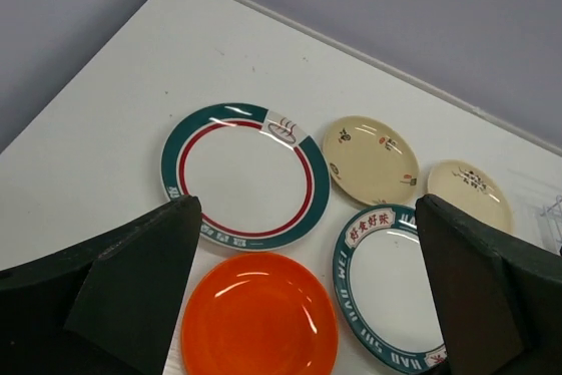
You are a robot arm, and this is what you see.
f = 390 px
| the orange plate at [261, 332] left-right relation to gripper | left |
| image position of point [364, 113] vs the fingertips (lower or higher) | higher |
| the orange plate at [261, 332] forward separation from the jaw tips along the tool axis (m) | 0.025 |
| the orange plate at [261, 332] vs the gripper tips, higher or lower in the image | lower |
